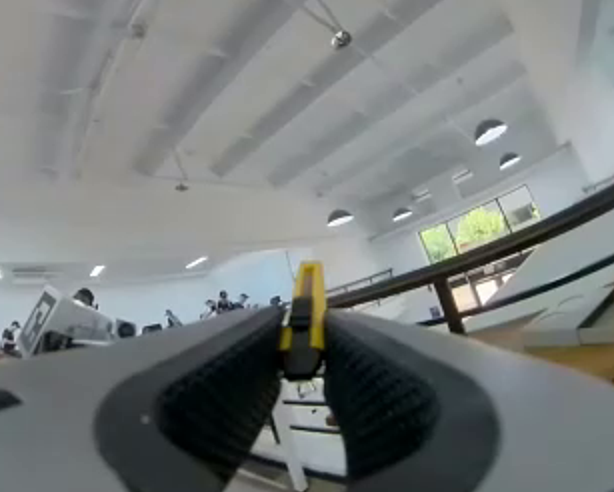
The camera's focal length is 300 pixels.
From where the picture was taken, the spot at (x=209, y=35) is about 2402 mm away.
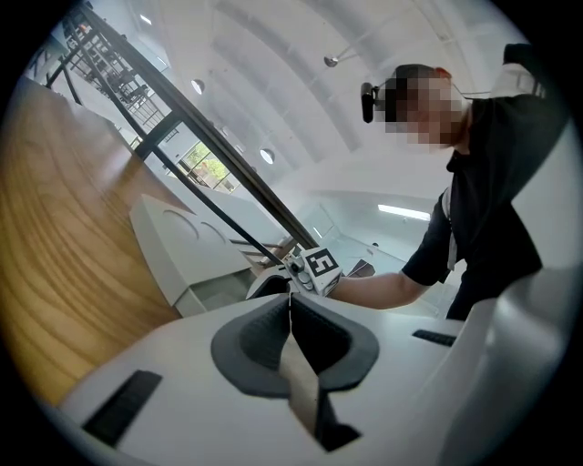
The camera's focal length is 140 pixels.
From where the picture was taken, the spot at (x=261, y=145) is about 5490 mm away.
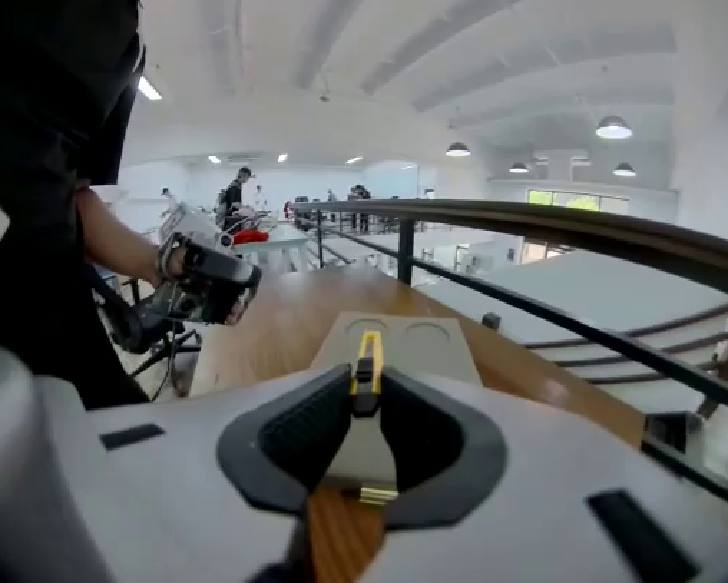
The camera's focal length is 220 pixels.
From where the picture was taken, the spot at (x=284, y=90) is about 3090 mm away.
